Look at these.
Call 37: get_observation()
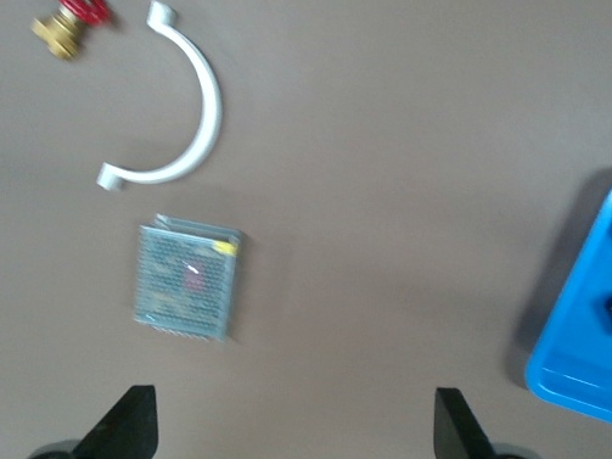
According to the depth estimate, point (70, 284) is 57 centimeters from the camera.
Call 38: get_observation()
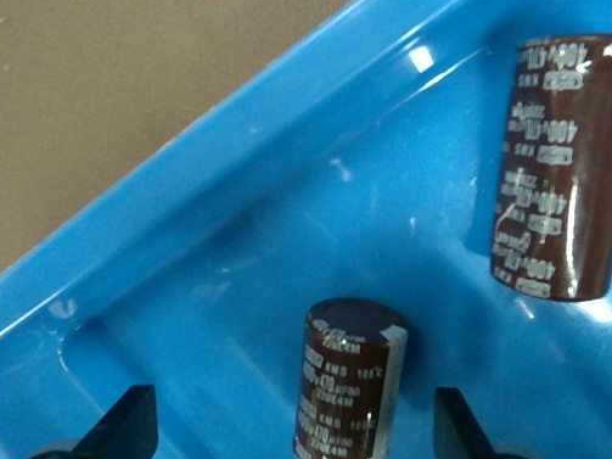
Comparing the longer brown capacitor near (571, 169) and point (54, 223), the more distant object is point (54, 223).
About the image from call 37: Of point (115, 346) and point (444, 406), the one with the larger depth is point (115, 346).
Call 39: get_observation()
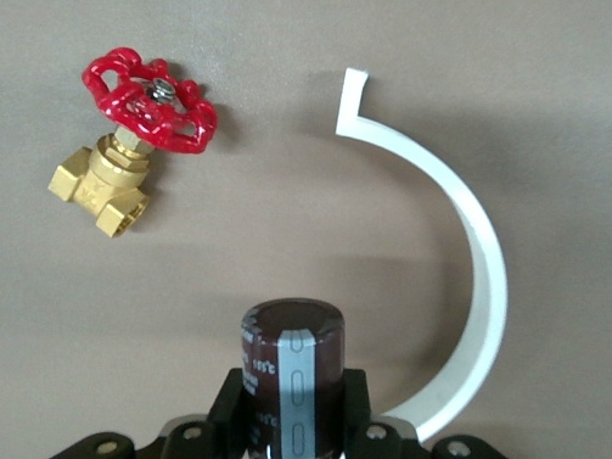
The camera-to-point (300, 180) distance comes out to 21 centimeters.
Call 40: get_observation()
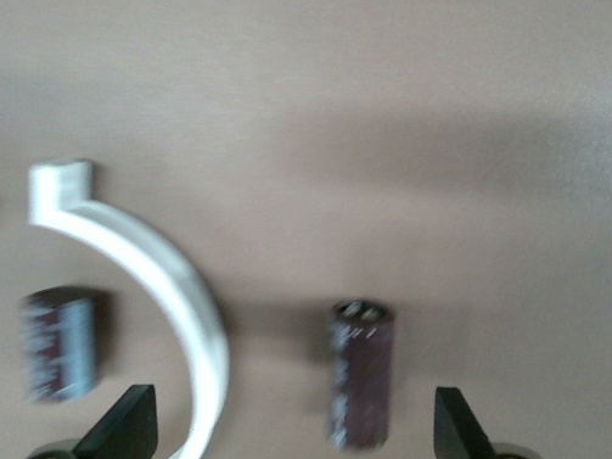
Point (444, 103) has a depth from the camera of 20 centimeters.
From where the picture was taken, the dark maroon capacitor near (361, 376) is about 20 centimeters away.
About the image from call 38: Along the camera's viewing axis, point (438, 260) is 14 centimeters out.
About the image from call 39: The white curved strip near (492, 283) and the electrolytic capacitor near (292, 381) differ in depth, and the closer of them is the electrolytic capacitor.
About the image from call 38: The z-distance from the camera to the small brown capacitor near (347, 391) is 13 centimeters.
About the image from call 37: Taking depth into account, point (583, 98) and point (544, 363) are 29 centimeters apart.
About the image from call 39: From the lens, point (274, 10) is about 20 centimeters away.
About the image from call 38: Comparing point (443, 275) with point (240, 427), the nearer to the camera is point (443, 275).
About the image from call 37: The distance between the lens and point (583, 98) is 46 centimeters.
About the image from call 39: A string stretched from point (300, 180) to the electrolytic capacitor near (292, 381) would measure 11 centimeters.
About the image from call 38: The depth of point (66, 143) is 15 centimeters.
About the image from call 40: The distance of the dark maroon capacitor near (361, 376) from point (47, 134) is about 18 centimeters.
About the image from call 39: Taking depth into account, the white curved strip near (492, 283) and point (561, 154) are 7 centimeters apart.
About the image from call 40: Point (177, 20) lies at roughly 20 centimeters from the camera.
